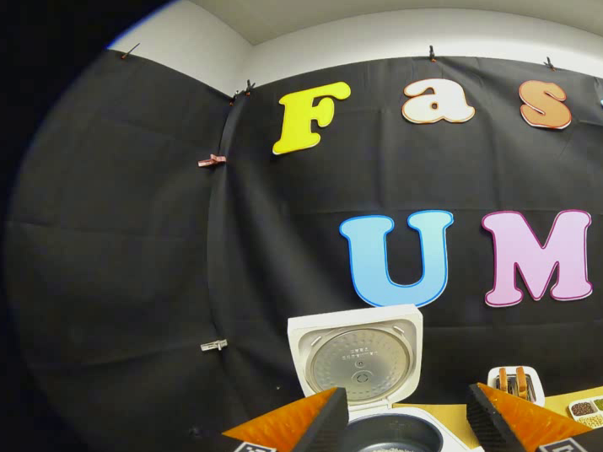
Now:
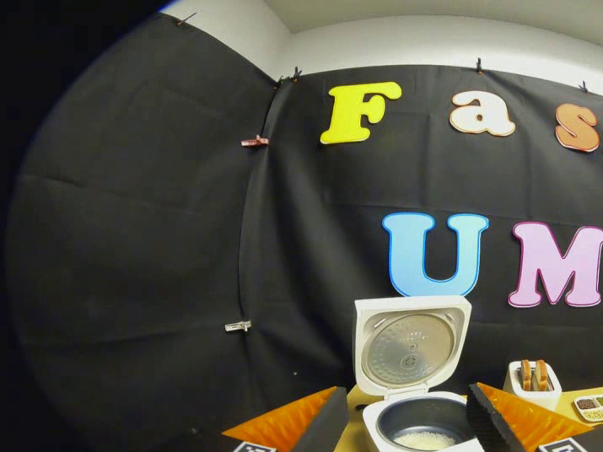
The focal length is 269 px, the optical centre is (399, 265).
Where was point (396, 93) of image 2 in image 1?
[345, 92]
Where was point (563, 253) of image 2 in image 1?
[543, 242]
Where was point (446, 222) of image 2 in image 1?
[407, 221]
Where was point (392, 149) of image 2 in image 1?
[345, 151]
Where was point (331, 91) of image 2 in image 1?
[281, 100]
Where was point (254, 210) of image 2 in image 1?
[217, 229]
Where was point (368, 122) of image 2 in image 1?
[317, 127]
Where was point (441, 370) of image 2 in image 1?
[403, 384]
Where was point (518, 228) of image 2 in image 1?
[487, 220]
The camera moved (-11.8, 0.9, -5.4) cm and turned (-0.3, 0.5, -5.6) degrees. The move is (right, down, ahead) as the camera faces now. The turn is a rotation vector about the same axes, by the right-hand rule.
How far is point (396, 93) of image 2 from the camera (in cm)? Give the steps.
In image 1: (345, 92)
Lens distortion: too large to triangulate
Depth ≈ 81.3 cm
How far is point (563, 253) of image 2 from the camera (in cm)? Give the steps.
In image 1: (543, 242)
Lens distortion: too large to triangulate
Depth ≈ 77.1 cm
